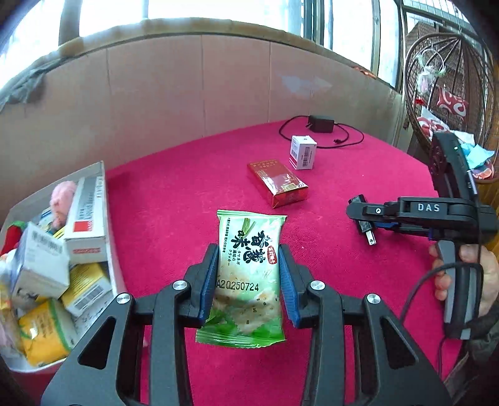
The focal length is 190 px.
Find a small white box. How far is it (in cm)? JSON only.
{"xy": [302, 152], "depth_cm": 28.9}
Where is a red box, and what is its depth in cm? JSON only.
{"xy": [276, 183], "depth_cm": 23.8}
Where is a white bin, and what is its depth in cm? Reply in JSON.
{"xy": [100, 171], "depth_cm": 25.5}
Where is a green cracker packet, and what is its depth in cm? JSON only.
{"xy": [248, 269], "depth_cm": 10.5}
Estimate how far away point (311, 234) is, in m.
0.20
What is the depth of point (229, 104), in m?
0.42
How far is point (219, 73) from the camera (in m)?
0.36
